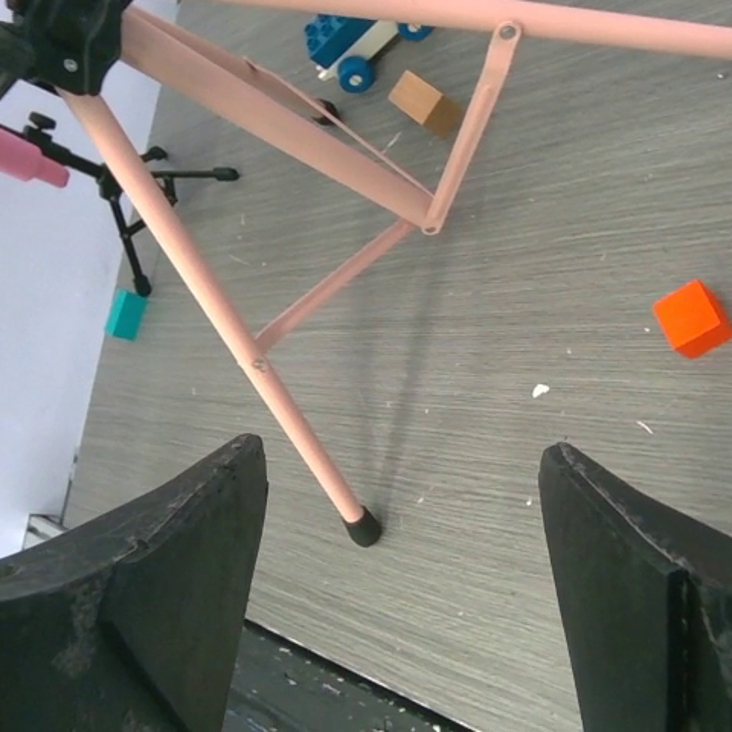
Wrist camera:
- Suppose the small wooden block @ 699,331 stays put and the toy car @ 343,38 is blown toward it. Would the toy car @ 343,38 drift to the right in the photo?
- yes
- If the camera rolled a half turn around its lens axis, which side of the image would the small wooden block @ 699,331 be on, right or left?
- left
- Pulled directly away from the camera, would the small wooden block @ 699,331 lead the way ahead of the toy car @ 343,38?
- no
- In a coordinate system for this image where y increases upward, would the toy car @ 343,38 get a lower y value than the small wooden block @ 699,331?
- no
